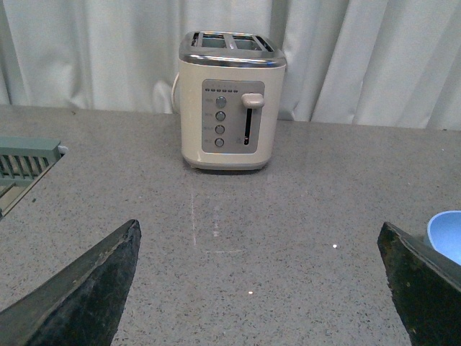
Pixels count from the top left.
- L/R of the blue bowl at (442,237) w.r.t. gripper: Right
- forward gap from the fingertips along the gripper's pointing direction to the blue bowl: 0.19 meters
- the blue bowl vertical misalignment, end effector frame: Down: 0.17 meters
